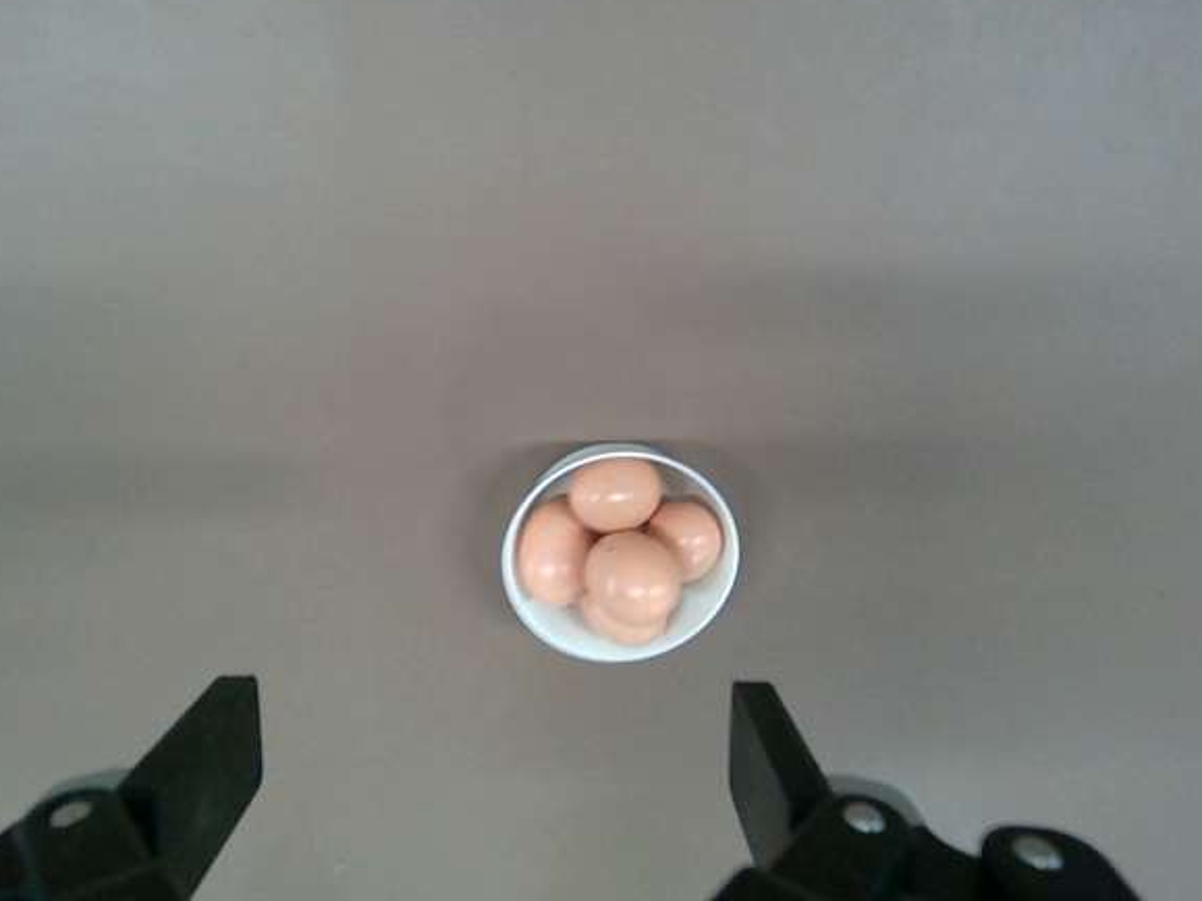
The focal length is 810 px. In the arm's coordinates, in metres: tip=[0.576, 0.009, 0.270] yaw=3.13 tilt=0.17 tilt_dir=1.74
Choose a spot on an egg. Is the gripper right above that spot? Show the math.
Egg: at (613, 490)
Going straight down, the gripper lands at: (513, 374)
Gap right in the image ≈ 0.049 m
Gap up in the image ≈ -0.047 m
Image right, in the arm's axes = (cos(yaw), sin(yaw)) = (cos(3.13), sin(3.13)) = (-1.000, 0.012)
Image up, in the arm's axes = (-sin(yaw), cos(yaw)) = (-0.012, -1.000)
Move = gap right × image right + gap up × image up = 0.049 × (-1.000, 0.012) + (-0.047) × (-0.012, -1.000) = (-0.048, 0.048) m
Target = tip + move = (0.576, 0.009) + (-0.048, 0.048) = (0.528, 0.057) m
Distance to move = √((-0.048)² + 0.048²) = 0.068 m
Lined up (within 0.02 m)? 0.068 ≥ 0.02, so no
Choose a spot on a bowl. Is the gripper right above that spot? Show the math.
Bowl: at (557, 625)
Going straight down, the gripper lands at: (513, 374)
Gap right in the image ≈ 0.020 m
Gap up in the image ≈ -0.128 m
Image right, in the arm's axes = (cos(yaw), sin(yaw)) = (cos(3.13), sin(3.13)) = (-1.000, 0.012)
Image up, in the arm's axes = (-sin(yaw), cos(yaw)) = (-0.012, -1.000)
Move = gap right × image right + gap up × image up = 0.020 × (-1.000, 0.012) + (-0.128) × (-0.012, -1.000) = (-0.018, 0.128) m
Target = tip + move = (0.576, 0.009) + (-0.018, 0.128) = (0.558, 0.137) m
Distance to move = √((-0.018)² + 0.128²) = 0.129 m
Lined up (within 0.02 m)? 0.129 ≥ 0.02, so no
